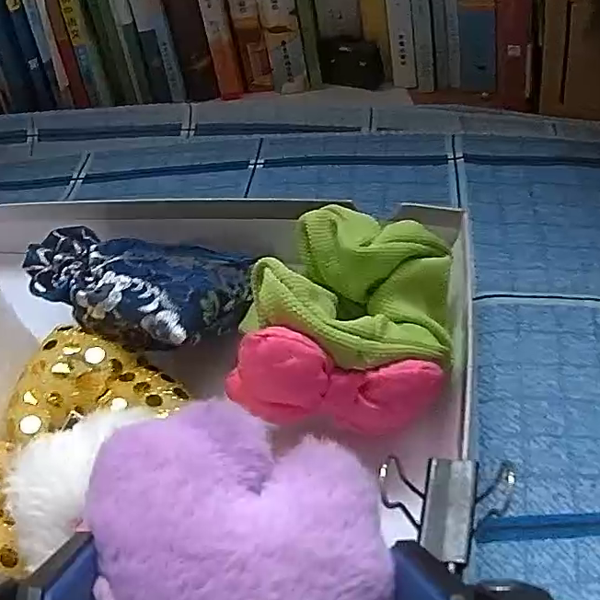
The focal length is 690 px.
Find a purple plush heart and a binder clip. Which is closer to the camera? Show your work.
Purple plush heart: at (243, 544), depth ≈ 11.7 cm
Binder clip: at (453, 508), depth ≈ 18.3 cm
Comparison: 11.7 < 18.3
Closer to the camera: purple plush heart
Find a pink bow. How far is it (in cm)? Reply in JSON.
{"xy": [336, 379], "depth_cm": 21.0}
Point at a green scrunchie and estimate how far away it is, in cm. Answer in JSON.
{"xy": [364, 286], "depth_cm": 22.8}
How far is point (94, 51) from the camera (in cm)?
41.4
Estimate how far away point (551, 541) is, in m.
0.20
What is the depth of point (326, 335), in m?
0.20
